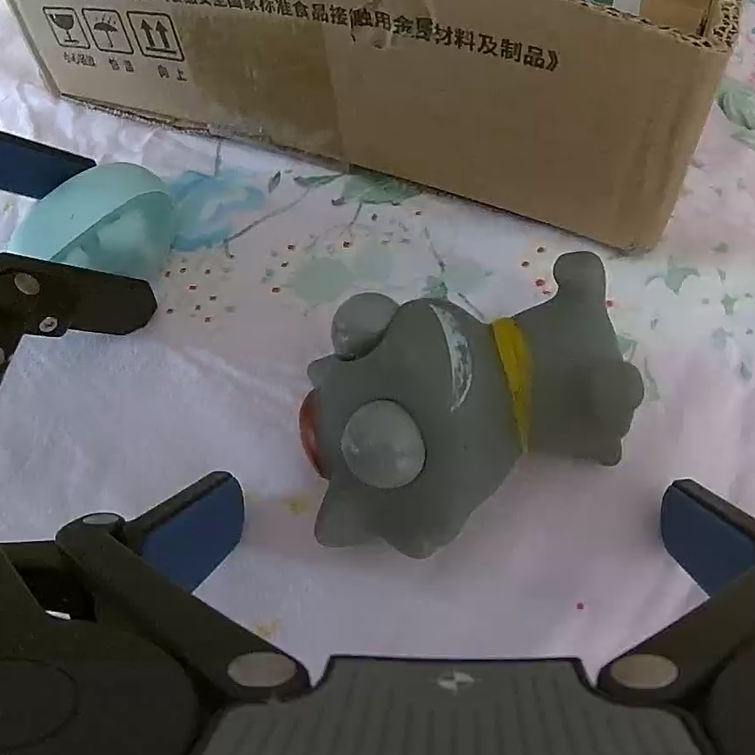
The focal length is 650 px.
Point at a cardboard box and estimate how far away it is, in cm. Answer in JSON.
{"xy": [526, 99], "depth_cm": 14.7}
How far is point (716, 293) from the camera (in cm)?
17.9
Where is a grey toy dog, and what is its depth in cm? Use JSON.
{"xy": [425, 405], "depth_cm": 12.2}
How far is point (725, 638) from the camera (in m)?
0.060
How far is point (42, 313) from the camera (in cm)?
13.2
